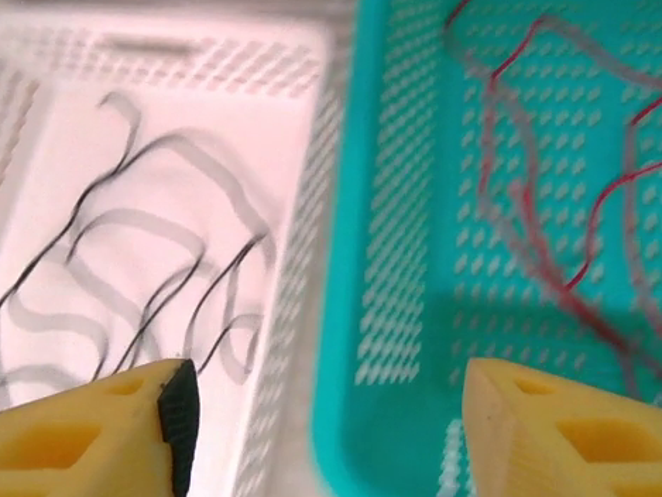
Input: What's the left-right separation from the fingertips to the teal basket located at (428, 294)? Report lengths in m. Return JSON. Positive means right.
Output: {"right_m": 0.057}
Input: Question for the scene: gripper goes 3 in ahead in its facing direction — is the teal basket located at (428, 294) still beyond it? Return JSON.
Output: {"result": true}
